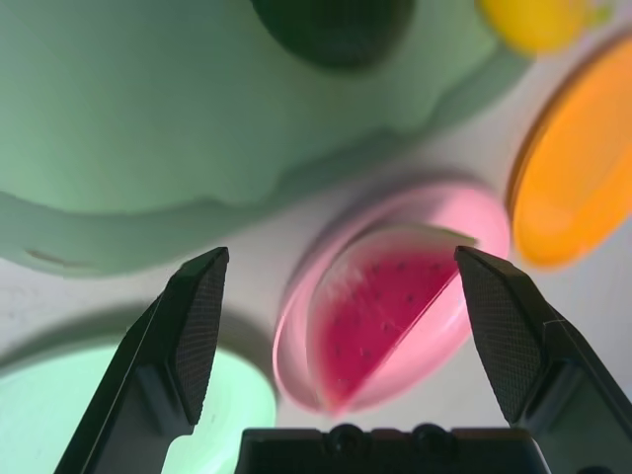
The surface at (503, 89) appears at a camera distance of 235 millimetres.
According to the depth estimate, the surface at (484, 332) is 106 millimetres from the camera.
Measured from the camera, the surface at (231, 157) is 181 millimetres away.
